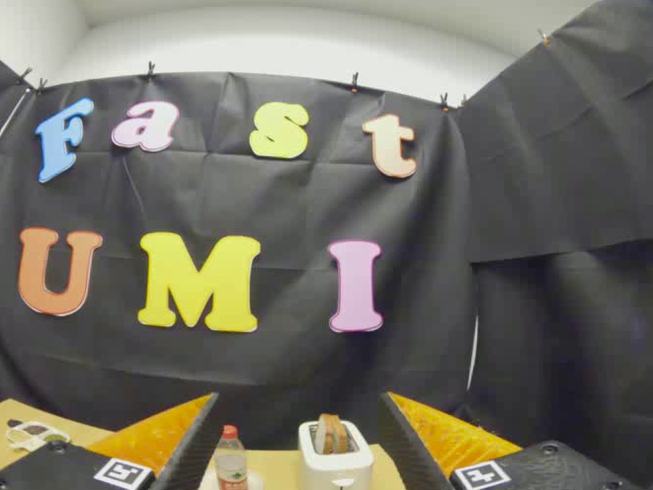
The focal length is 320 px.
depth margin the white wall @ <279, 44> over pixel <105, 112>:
7.6 inches
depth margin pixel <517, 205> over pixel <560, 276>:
6.5 inches
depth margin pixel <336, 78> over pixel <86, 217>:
10.7 inches
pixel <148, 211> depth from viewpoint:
32.8 inches
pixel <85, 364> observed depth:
26.4 inches
